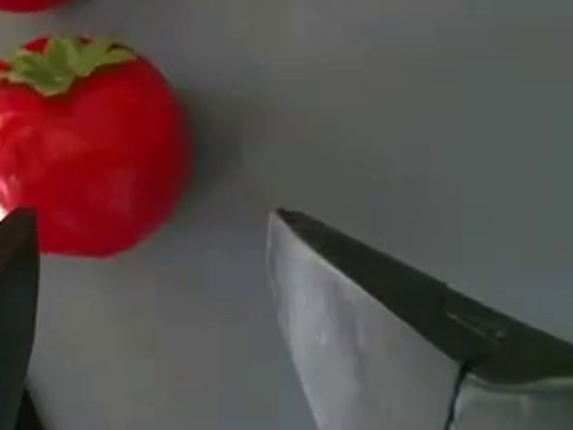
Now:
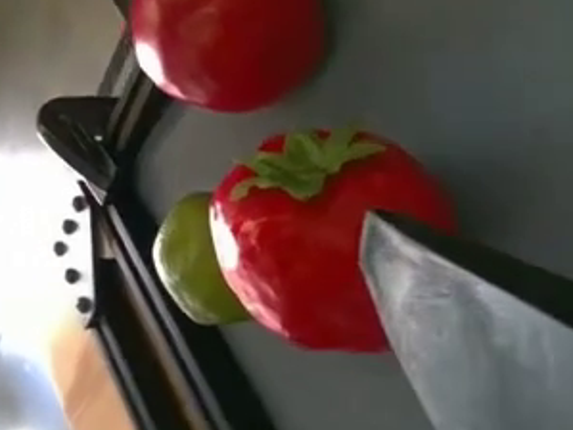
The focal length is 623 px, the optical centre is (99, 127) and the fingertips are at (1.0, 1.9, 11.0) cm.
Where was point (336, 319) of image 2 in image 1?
[67, 222]
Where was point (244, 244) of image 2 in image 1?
out of view
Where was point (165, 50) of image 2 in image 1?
out of view
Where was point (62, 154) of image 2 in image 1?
out of view
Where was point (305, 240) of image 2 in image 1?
[45, 140]
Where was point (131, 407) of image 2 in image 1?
out of view
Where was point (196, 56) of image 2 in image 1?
out of view
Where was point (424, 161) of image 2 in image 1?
[173, 80]
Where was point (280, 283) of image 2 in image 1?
[16, 181]
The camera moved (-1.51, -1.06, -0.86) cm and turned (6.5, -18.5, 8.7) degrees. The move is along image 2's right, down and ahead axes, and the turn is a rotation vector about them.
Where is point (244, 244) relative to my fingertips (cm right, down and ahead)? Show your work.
Match in image 1: out of view, so can't triangulate
Depth by eye ≈ 17.6 cm
Right of the camera = (x − centre x) × depth ÷ focal length = (244 − 99) × 17.6 ÷ 623 = 4.1 cm
Down from the camera = (y − centre y) × depth ÷ focal length = (244 − 127) × 17.6 ÷ 623 = 3.3 cm
From the fingertips = (right, down, depth) − fingertips = (4.1, 3.3, 17.6) − (1.0, 1.9, 11.0) = (3.1, 1.4, 6.6) cm
Between the fingers? no
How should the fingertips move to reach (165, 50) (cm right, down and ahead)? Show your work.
Match in image 1: out of view, so can't triangulate
Depth by eye ≈ 21.4 cm
Right of the camera = (x − centre x) × depth ÷ focal length = (165 − 99) × 21.4 ÷ 623 = 2.3 cm
Down from the camera = (y − centre y) × depth ÷ focal length = (50 − 127) × 21.4 ÷ 623 = -2.6 cm
From the fingertips = (right, down, depth) − fingertips = (2.3, -2.6, 21.4) − (1.0, 1.9, 11.0) = (1.3, -4.5, 10.4) cm
Between the fingers? no
